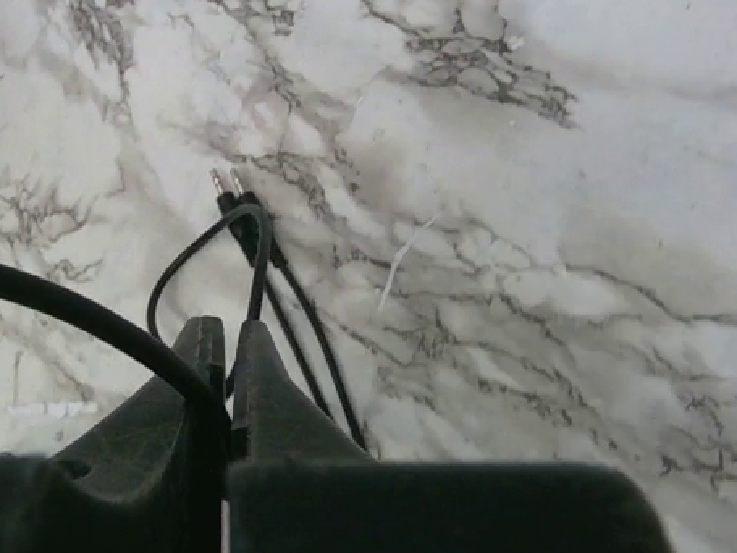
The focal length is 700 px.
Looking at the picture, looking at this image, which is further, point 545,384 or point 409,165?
point 409,165

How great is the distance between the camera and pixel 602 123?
236 millimetres

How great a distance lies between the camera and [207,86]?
30.3 centimetres

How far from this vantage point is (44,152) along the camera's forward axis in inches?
13.37

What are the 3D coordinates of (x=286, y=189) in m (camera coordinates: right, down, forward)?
(-0.033, -0.035, 0.278)

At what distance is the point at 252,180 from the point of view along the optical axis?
0.285 meters

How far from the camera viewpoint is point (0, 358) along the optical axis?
32.7 centimetres

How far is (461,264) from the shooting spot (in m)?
0.246

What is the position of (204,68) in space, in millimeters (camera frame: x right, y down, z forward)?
(-74, -94, 305)

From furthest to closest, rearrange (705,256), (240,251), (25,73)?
1. (25,73)
2. (240,251)
3. (705,256)

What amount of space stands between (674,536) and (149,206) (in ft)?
0.751

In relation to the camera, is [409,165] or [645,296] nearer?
[645,296]

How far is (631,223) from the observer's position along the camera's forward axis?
228 mm

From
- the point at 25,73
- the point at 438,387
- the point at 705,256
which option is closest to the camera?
the point at 705,256

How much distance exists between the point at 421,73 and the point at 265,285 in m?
0.099

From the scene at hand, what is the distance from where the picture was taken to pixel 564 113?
24.1 cm

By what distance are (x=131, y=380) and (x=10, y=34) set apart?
222 mm

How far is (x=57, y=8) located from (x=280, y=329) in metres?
0.230

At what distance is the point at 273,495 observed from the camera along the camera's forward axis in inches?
1.29

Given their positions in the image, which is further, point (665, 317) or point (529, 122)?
point (529, 122)

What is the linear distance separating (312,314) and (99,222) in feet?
0.405

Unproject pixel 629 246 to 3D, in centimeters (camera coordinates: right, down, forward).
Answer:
(7.8, -0.9, 22.7)

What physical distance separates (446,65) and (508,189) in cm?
5.4
